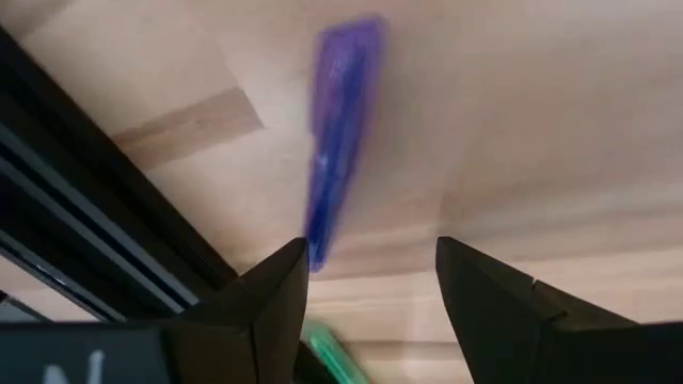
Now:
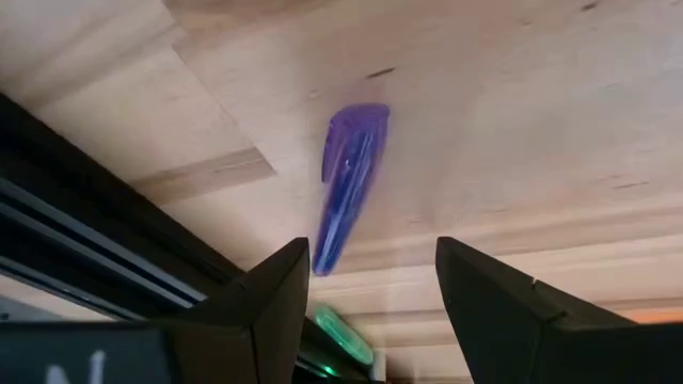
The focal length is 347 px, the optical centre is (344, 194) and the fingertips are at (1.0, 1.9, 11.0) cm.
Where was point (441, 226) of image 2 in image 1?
[444, 215]
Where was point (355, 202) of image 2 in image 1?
[346, 163]
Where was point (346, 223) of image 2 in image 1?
[336, 195]
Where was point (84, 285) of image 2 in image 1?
[75, 275]
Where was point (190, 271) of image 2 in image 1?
[177, 260]
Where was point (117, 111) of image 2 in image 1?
[99, 39]
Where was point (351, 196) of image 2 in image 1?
[342, 155]
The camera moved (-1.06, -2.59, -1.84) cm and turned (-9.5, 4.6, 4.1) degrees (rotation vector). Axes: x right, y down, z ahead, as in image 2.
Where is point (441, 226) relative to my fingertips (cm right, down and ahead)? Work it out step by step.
Match in image 1: (444, 215)
Lens distortion: small
Without the rotation = (444, 215) rotated by (9.5, -4.6, -4.1) degrees = (414, 151)
Shift in y = 151 − 226 = -75 px
Pixels from centre = 151 − 194 = -43 px
Depth = (focal length × move down − pixels from centre × move ahead) / shift = (347 × (-2.59) − (-43) × (-1.84)) / (-75) = (-898.73 − 79.12) / (-75) = -977.85 / (-75) = 13.0 cm
Right of the camera = (x − centre x) × depth / focal length = (441 − 344) × 13.0 / 347 = 3.6 cm
Down from the camera = (y − centre y) × depth / focal length = (226 − 194) × 13.0 / 347 = 1.2 cm
From the fingertips = (right, down, depth) − fingertips = (3.6, 1.2, 13.0) − (1.0, 1.9, 11.0) = (2.6, -0.7, 2.0) cm
If I closed now, would that point be between the fingertips? no
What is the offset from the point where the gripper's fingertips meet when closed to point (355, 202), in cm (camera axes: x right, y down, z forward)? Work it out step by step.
Match in image 1: (346, 163)
Lens distortion: small
Without the rotation = (346, 163) rotated by (9.5, -4.6, -4.1) degrees = (313, 104)
Shift in y = 104 − 202 = -98 px
Pixels from centre = 104 − 194 = -90 px
Depth = (focal length × move down − pixels from centre × move ahead) / shift = (347 × (-2.59) − (-90) × (-1.84)) / (-98) = (-898.73 − 165.6) / (-98) = -1064.33 / (-98) = 10.9 cm
Right of the camera = (x − centre x) × depth / focal length = (355 − 344) × 10.9 / 347 = 0.3 cm
Down from the camera = (y − centre y) × depth / focal length = (202 − 194) × 10.9 / 347 = 0.3 cm
From the fingertips = (right, down, depth) − fingertips = (0.3, 0.3, 10.9) − (1.0, 1.9, 11.0) = (-0.7, -1.6, -0.1) cm
If I closed now, would that point be between the fingertips? maybe
